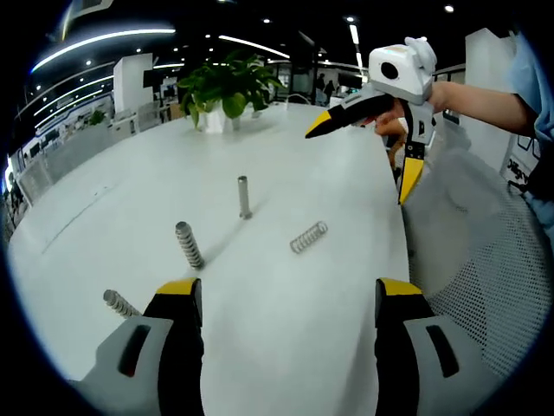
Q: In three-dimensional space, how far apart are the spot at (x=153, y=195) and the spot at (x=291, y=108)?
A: 121.1 cm
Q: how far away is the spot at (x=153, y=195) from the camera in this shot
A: 27.5 cm
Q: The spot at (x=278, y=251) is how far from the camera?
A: 20.0 cm
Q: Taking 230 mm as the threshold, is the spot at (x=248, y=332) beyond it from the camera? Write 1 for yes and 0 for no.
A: 0
